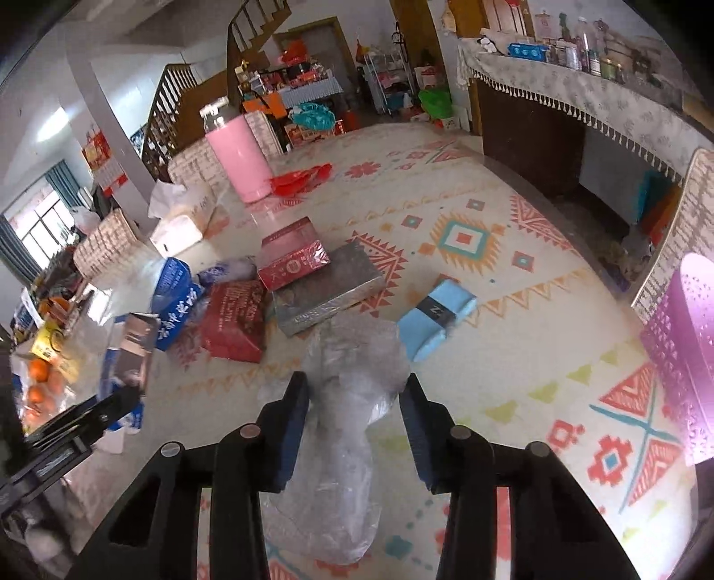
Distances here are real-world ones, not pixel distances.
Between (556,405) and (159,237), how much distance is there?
0.53m

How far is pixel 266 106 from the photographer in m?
1.98

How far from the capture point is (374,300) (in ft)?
0.69

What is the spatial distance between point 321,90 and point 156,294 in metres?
2.81

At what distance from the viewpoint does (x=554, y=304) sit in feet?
0.52

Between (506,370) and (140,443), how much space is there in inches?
12.71

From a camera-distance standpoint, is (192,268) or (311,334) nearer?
(311,334)

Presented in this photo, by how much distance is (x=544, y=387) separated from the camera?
131mm

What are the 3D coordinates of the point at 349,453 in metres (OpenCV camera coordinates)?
(-0.001, 0.053, 0.091)

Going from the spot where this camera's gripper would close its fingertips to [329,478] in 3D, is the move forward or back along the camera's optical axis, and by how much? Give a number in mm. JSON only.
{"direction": "back", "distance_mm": 45}

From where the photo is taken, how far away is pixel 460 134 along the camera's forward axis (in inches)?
85.11

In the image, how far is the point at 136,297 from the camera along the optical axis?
36.8 centimetres

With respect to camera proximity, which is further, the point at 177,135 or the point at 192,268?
the point at 177,135

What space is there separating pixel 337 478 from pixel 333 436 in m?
0.02

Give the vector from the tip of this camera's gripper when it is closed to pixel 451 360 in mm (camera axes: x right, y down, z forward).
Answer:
(62, -4, 34)

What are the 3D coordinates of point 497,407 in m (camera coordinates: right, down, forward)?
(0.084, 0.057, 0.136)

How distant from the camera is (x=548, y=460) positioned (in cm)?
5.5

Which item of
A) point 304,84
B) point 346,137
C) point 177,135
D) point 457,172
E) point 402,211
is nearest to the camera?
point 402,211

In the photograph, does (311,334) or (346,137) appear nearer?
(311,334)

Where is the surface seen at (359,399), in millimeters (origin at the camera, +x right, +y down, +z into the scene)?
(3, 36, 104)

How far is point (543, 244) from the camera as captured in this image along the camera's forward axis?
194mm

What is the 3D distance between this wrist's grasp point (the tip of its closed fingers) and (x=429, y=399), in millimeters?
54

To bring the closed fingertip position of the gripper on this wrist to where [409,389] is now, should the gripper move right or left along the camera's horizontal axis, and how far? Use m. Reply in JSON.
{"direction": "right", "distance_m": 0.021}

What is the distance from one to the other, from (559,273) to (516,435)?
0.13 meters

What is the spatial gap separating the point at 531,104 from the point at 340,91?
2.06 m

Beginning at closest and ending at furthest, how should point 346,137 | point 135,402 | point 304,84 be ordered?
point 135,402 → point 346,137 → point 304,84

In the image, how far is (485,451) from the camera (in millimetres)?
63
